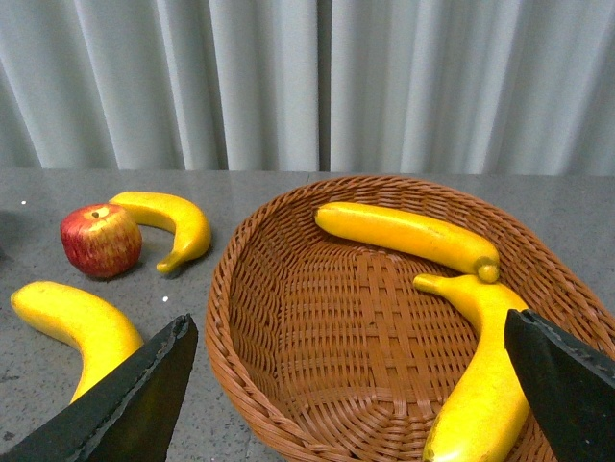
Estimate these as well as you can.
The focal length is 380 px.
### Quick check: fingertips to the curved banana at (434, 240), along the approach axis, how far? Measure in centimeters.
22.9 centimeters.

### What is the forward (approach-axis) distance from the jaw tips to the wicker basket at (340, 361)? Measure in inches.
4.7 inches.

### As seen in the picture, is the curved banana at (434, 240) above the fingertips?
Yes.

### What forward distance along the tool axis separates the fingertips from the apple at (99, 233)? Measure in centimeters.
23.7 centimeters.

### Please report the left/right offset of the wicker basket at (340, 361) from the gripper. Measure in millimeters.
Right: 15 millimeters.

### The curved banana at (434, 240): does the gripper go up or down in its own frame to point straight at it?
Down.

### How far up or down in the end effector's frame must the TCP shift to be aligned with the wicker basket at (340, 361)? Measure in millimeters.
Down: 149 millimeters.

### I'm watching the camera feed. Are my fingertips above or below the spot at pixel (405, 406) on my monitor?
Above.

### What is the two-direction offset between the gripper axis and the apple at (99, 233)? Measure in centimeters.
Left: 20.6 centimeters, down: 10.9 centimeters.

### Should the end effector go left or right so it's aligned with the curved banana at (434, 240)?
Right.

